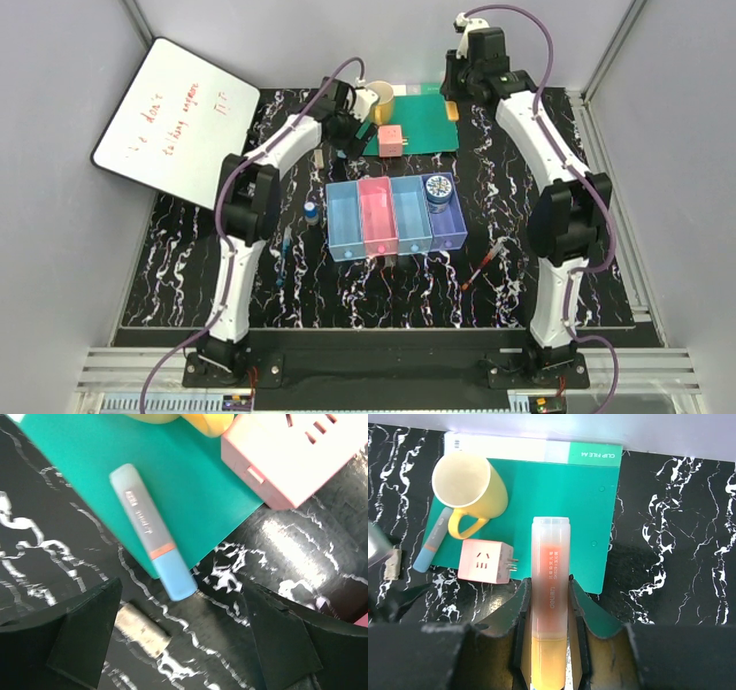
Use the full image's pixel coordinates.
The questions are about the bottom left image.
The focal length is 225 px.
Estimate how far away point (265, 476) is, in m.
0.121
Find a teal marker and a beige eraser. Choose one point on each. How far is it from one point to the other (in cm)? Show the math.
Teal marker: at (150, 531), depth ≈ 17.9 cm
Beige eraser: at (141, 629), depth ≈ 20.4 cm
Gap in the image plane ≈ 8.8 cm
Depth gap = 20.4 − 17.9 = 2.5 cm
Distance = √(gap in the image plane² + depth gap²) = √(8.8² + 2.5²) = 9.1 cm
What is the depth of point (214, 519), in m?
0.186
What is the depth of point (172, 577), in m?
0.181
